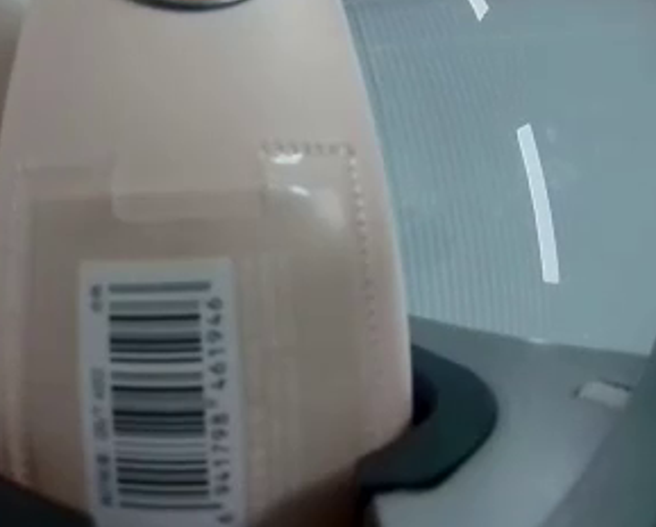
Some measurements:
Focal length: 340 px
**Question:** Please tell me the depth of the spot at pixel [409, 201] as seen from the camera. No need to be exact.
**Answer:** 77 cm

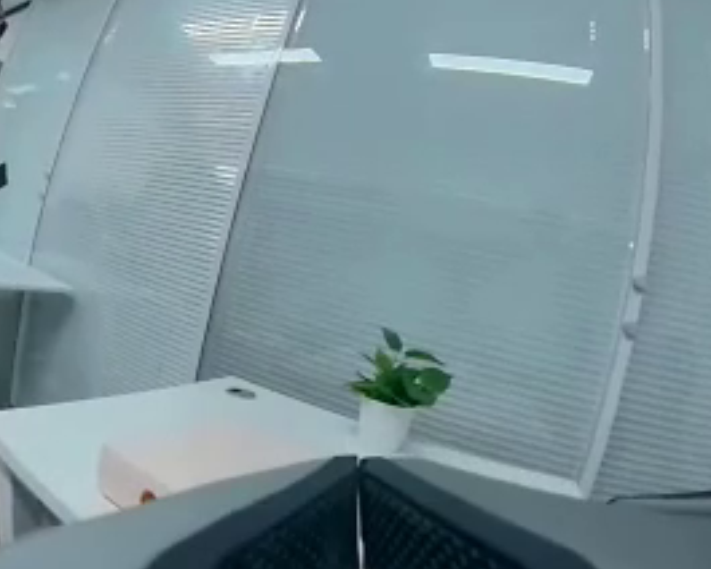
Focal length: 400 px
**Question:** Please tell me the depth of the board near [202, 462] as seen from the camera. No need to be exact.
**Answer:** 39 cm

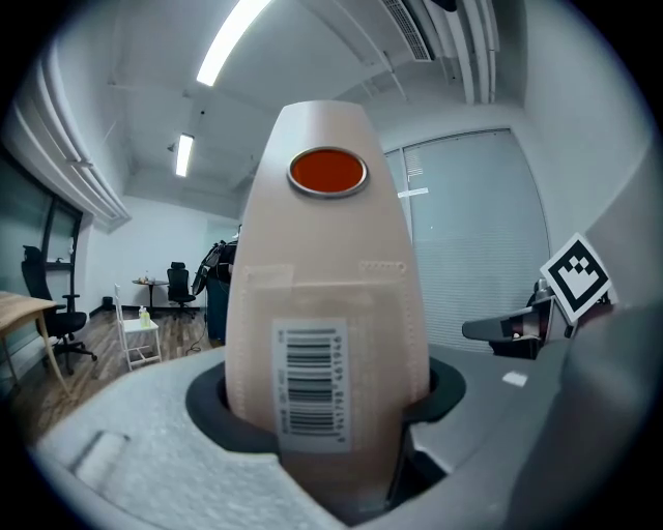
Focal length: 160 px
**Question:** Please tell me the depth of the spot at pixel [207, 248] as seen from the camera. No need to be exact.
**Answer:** 359 cm

